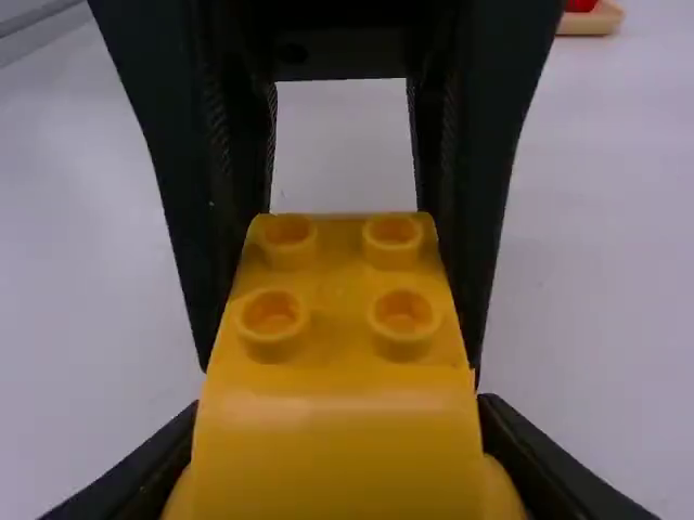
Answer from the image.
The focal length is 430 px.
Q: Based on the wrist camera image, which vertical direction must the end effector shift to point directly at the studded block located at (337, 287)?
up
